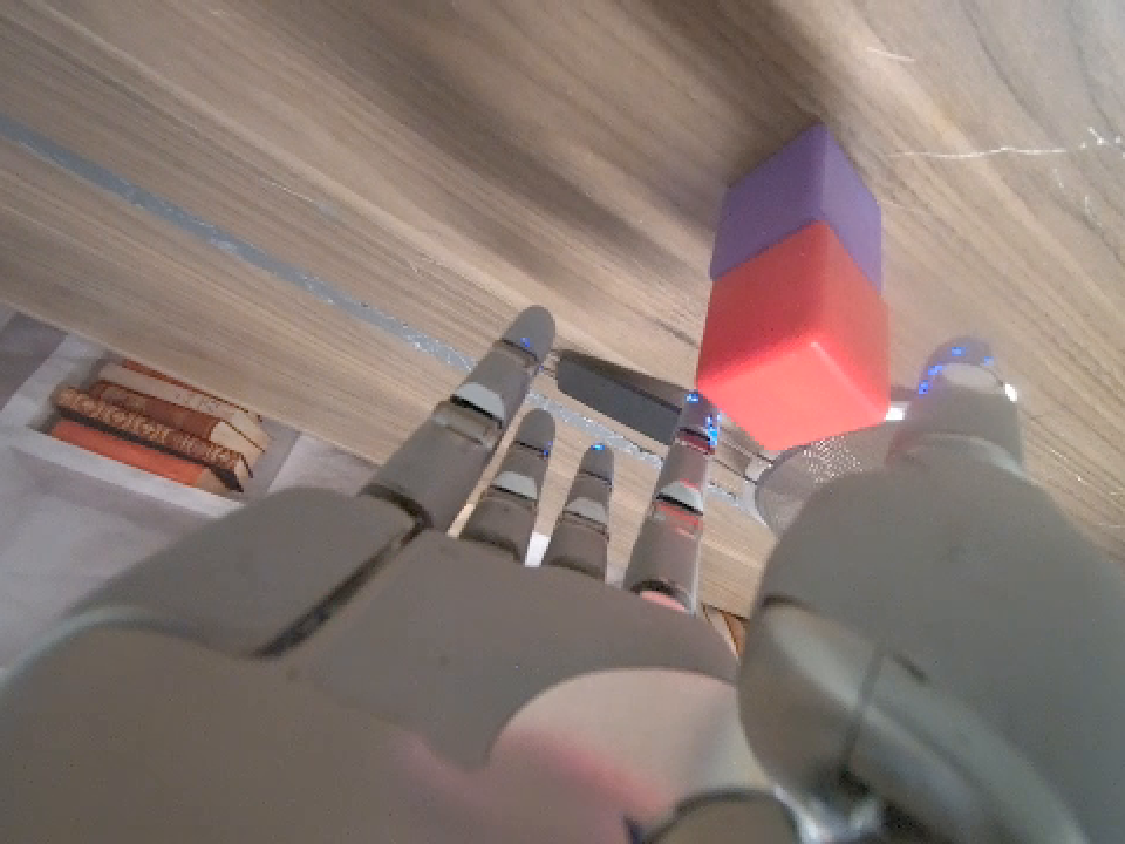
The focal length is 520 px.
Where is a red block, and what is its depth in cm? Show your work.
Location: (791, 373)
Opposite edges: (743, 263), (842, 433)
Apparent size = √((842 - 743)² + (433 - 263)²) = 197 px
Physical size ≈ 5.3 cm
Depth = focal length · physical size / apparent size = 520 · 5.3 / 197 = 14.0 cm
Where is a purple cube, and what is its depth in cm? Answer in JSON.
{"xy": [802, 188], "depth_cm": 15.1}
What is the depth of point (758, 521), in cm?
42.9
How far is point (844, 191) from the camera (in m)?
0.158
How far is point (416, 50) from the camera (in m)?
0.176
